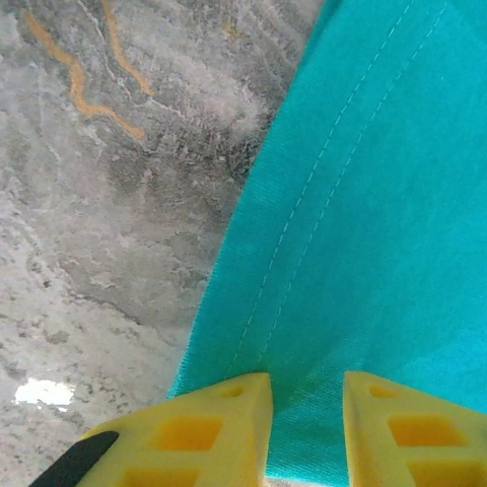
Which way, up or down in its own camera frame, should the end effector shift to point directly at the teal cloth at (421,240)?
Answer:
up
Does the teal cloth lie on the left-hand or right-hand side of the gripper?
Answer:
right
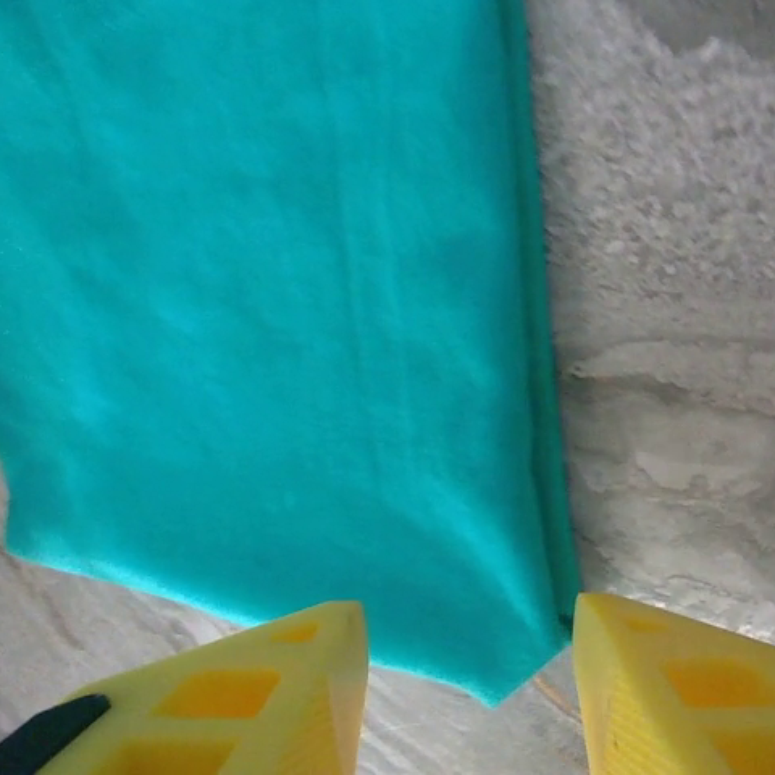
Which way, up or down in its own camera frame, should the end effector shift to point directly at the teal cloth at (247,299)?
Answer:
up
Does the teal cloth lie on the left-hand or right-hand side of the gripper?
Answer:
left
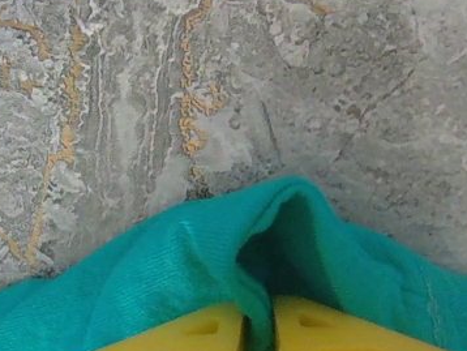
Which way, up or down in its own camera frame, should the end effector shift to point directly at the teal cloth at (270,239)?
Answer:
up
